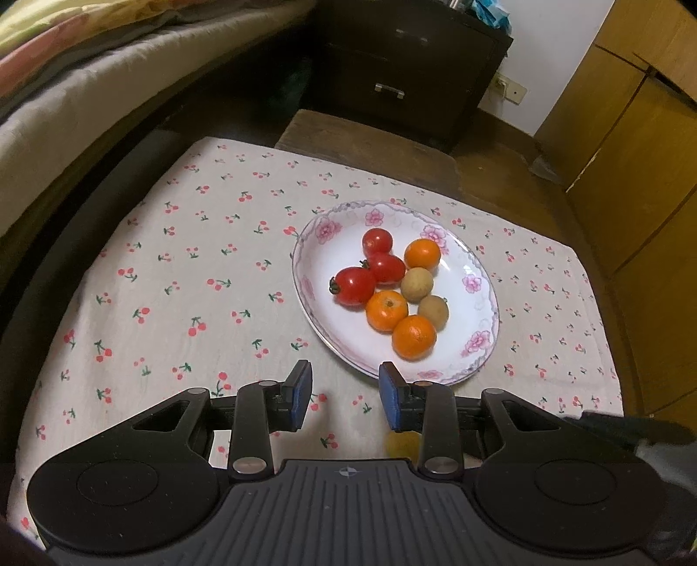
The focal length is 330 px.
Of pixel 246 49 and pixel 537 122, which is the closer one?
pixel 246 49

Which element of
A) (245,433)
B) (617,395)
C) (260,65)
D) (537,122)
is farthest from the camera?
(537,122)

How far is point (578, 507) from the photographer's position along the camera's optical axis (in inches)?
1.55

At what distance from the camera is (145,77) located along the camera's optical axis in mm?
207

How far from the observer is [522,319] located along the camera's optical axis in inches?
12.63

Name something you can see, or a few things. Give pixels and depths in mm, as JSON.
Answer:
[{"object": "cloth", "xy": [183, 279], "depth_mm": 238}]

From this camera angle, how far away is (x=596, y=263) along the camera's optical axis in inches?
30.83

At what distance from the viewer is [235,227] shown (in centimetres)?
28.7

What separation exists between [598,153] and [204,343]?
4.035 ft

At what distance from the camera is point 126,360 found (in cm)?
18.9

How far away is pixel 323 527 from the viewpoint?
0.146ft

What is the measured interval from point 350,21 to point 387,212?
787 mm

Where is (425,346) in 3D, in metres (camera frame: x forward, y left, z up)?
(0.234, -0.058, -0.038)

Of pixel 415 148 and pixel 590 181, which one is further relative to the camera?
pixel 590 181

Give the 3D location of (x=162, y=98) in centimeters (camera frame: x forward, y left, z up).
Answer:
(26.9, 20.3, 21.6)

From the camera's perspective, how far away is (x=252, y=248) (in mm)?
278

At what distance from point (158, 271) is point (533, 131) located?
157.4cm

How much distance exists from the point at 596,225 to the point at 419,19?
0.819 metres
